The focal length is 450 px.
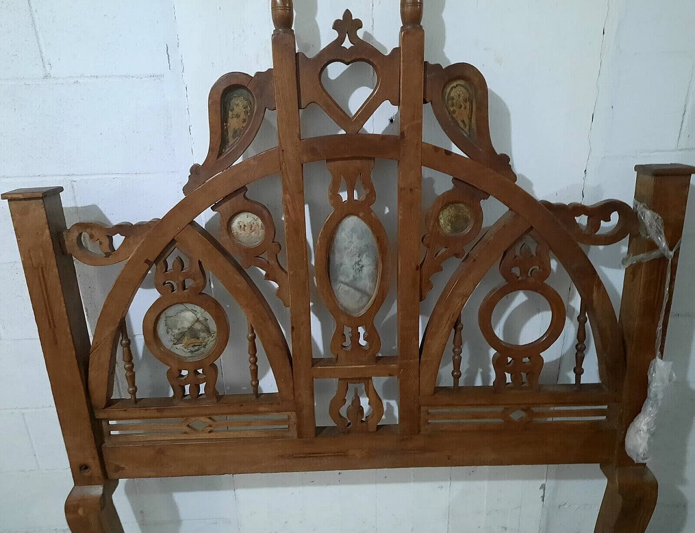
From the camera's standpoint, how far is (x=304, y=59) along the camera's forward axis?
696 mm

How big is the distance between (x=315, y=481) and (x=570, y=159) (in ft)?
2.88

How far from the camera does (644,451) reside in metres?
0.82

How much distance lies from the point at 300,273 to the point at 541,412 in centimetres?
53

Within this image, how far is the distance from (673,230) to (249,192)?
0.74m

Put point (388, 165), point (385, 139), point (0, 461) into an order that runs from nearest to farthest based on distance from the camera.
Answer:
point (385, 139) → point (388, 165) → point (0, 461)

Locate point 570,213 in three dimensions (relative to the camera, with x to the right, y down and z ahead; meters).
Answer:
(0.38, -0.09, 0.77)

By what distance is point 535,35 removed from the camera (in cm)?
79

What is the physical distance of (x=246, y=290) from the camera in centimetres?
78

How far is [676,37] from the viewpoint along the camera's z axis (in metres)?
0.80

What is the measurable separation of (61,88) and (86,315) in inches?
17.2

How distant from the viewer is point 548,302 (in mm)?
841

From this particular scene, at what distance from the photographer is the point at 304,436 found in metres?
0.84

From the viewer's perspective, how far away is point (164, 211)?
0.87 metres

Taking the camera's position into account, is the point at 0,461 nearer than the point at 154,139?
No

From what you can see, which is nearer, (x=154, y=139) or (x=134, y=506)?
(x=154, y=139)

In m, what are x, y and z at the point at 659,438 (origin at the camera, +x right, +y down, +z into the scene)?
(0.71, 0.39, 1.03)

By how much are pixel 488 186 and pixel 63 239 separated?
0.71 meters

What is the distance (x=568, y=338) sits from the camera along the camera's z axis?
0.95 m

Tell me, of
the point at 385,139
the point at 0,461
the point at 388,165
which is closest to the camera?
the point at 385,139

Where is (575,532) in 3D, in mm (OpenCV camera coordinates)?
(554, 647, 1098)

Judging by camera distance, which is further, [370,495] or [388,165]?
[370,495]

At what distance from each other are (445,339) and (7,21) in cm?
94
